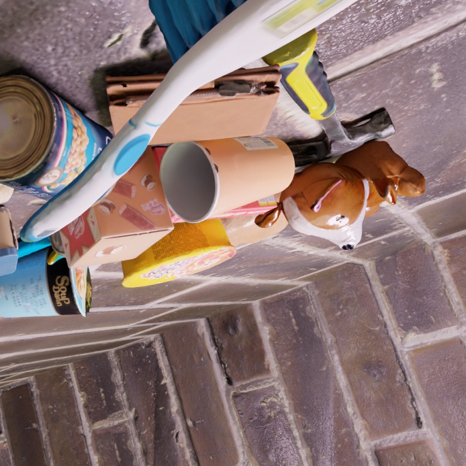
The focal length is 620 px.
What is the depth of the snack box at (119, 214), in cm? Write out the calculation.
Opposite edges: (56, 251), (158, 158)
Real span ≈ 13.5 cm
Apparent span = √((158 - 56)² + (251 - 158)²) = 138 px
Distance from the camera = focal length × real span / apparent span = 620 × 13.5 / 138 = 60.7 cm
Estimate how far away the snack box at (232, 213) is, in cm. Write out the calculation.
Opposite edges: (152, 149), (275, 205)
Real span ≈ 14.7 cm
Apparent span = √((275 - 152)² + (205 - 149)²) = 135 px
Distance from the camera = focal length × real span / apparent span = 620 × 14.7 / 135 = 67.5 cm
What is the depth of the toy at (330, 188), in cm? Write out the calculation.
Opposite edges: (265, 227), (376, 141)
Real span ≈ 17.8 cm
Apparent span = √((376 - 265)² + (227 - 141)²) = 140 px
Distance from the camera = focal length × real span / apparent span = 620 × 17.8 / 140 = 78.8 cm
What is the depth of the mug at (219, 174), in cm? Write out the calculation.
Opposite edges: (160, 182), (295, 170)
Real span ≈ 13.1 cm
Apparent span = √((295 - 160)² + (182 - 170)²) = 136 px
Distance from the camera = focal length × real span / apparent span = 620 × 13.1 / 136 = 59.7 cm
